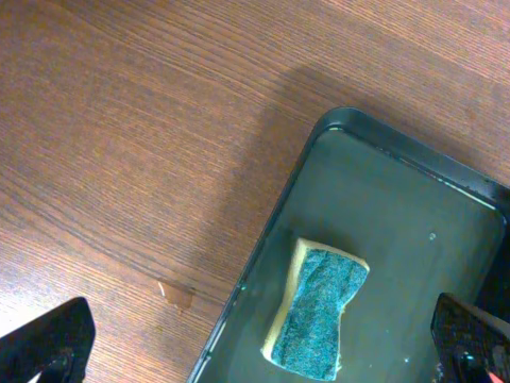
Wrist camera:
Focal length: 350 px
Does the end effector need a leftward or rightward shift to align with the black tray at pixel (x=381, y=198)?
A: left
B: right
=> B: right
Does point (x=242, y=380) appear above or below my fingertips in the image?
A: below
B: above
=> A: below
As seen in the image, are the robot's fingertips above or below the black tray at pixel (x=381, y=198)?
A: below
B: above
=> A: below
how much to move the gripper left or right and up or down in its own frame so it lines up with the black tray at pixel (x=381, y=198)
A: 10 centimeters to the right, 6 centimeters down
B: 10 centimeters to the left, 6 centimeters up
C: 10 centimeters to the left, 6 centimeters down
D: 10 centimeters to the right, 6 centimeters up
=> A: 10 centimeters to the right, 6 centimeters down
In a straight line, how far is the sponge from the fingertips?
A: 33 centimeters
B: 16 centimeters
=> B: 16 centimeters
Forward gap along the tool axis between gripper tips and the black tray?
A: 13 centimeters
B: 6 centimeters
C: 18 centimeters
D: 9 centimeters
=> C: 18 centimeters
